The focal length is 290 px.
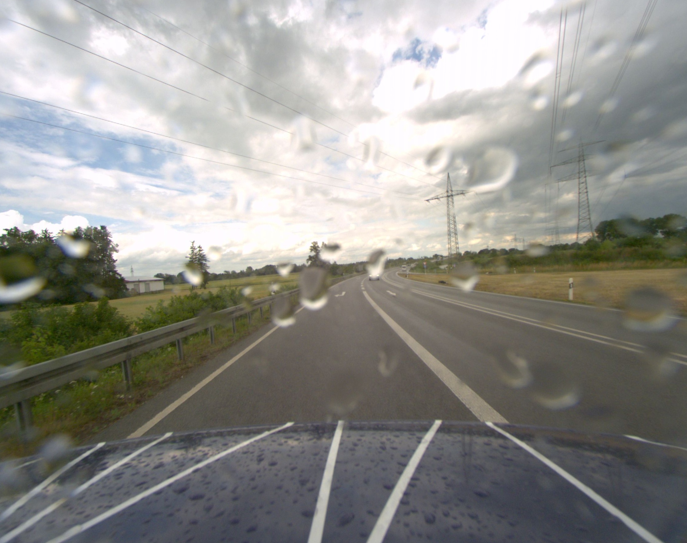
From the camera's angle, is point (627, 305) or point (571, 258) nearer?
point (627, 305)

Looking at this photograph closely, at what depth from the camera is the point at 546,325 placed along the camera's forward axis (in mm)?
8157

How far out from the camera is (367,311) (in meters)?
12.2

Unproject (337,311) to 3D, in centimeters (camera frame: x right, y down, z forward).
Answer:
(-24, 178, 1262)

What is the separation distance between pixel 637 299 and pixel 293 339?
15.7 meters

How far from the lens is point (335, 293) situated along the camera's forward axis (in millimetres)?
23463

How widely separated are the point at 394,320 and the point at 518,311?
508 cm

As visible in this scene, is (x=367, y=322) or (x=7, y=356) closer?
(x=7, y=356)

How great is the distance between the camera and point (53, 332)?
656cm

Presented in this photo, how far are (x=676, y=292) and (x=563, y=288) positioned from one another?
528 cm

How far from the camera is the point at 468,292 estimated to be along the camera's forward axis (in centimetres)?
2091

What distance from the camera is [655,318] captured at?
8.82m

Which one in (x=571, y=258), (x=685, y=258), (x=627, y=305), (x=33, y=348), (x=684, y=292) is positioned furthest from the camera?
(x=571, y=258)

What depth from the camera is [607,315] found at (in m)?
9.39

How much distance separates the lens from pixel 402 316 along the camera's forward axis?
10463mm

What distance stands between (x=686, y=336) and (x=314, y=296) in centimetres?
1800

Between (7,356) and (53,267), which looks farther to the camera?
(53,267)

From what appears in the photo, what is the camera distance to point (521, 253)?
74.4m

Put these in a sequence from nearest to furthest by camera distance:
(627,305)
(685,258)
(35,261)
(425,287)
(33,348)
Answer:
(33,348), (627,305), (425,287), (685,258), (35,261)

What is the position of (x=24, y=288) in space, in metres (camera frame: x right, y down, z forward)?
(-87.50, 4.71, 78.37)

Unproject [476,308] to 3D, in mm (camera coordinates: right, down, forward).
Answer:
(5614, 1565, 12081)

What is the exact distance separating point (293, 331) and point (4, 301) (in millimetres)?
112692

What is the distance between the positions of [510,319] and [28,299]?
11553 centimetres
